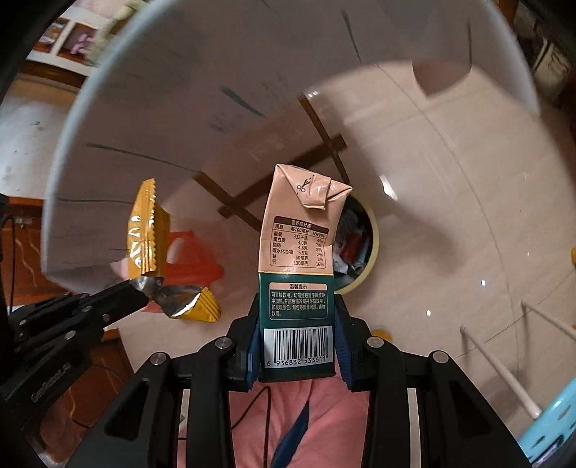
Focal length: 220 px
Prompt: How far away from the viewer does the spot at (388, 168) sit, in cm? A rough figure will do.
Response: ~68cm

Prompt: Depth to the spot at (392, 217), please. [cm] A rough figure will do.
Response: ~68cm

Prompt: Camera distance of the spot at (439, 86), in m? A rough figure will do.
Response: ~0.16m

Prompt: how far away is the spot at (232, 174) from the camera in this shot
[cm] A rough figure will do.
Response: ~83cm

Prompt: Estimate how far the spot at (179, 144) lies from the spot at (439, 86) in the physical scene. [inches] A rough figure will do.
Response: ~11in

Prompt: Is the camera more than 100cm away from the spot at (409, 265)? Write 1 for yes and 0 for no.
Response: 0

